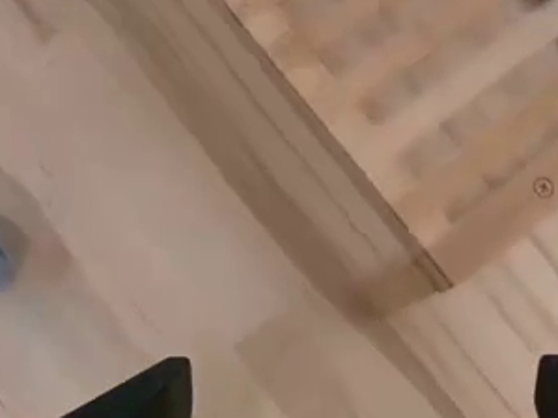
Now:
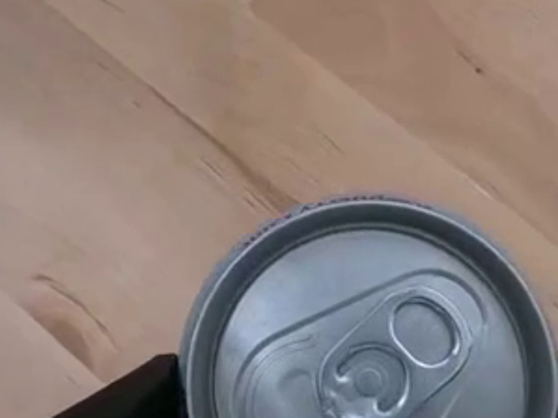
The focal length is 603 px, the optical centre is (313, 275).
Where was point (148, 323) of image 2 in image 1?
out of view
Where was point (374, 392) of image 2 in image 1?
out of view
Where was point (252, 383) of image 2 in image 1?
out of view
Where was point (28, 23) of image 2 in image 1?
[101, 329]
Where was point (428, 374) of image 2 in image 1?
out of view
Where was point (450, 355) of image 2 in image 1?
out of view
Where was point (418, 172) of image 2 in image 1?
out of view
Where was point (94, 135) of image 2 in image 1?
hidden
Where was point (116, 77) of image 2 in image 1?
hidden
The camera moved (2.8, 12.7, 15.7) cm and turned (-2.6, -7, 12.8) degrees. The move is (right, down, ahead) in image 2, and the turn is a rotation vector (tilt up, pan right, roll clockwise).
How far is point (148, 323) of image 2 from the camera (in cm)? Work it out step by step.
Match in image 1: out of view, so can't triangulate
Depth by eye ≈ 19.8 cm
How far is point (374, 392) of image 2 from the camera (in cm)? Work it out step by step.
Match in image 1: out of view, so can't triangulate
Depth by eye ≈ 9.3 cm
